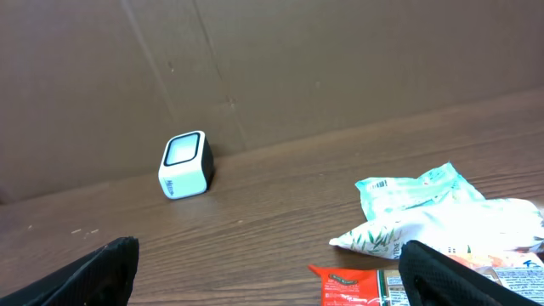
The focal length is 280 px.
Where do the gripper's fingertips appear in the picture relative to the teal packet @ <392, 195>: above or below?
Below.
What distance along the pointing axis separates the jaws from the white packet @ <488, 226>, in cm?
13.7 centimetres.
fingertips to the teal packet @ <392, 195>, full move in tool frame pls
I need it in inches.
Right by 5.9 inches; down by 4.7 inches; forward by 8.5 inches.
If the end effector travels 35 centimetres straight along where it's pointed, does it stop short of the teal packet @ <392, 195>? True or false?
False.
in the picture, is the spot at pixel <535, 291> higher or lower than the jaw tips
Lower.
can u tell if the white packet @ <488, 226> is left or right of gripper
Right.
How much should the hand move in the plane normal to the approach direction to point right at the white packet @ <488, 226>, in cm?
Right by 20.8 centimetres; down by 10.2 centimetres.
